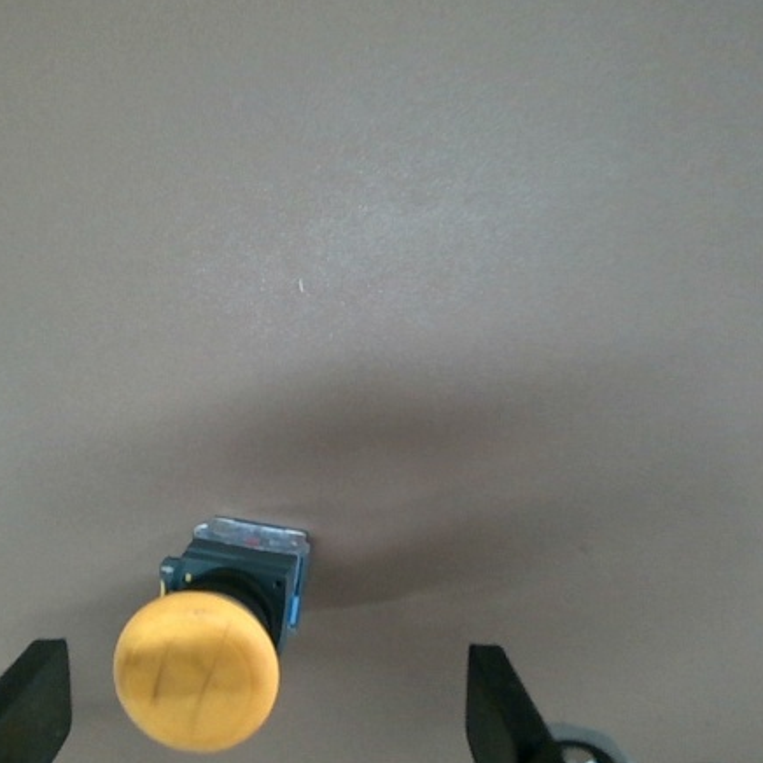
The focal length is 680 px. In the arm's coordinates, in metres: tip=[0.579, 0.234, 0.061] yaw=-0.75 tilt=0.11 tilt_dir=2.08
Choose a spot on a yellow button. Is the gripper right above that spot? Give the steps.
Yellow button: at (195, 669)
Where the gripper would land: (274, 662)
Error right in the image ~ -0.016 m
Error up in the image ~ 0.003 m
Image right, in the arm's axes = (cos(yaw), sin(yaw)) = (cos(-0.75), sin(-0.75)) = (0.732, -0.682)
Image up, in the arm's axes = (-sin(yaw), cos(yaw)) = (0.682, 0.732)
Move = error right * image right + error up * image up = -0.016 * (0.732, -0.682) + 0.003 * (0.682, 0.732) = (-0.010, 0.013) m
Goal = tip + move = (0.579, 0.234) + (-0.010, 0.013) = (0.569, 0.247) m
Distance to move = sqrt((-0.010)**2 + 0.013**2) = 0.016 m
Lined up (within 0.02 m)? 0.016 < 0.02, so yes
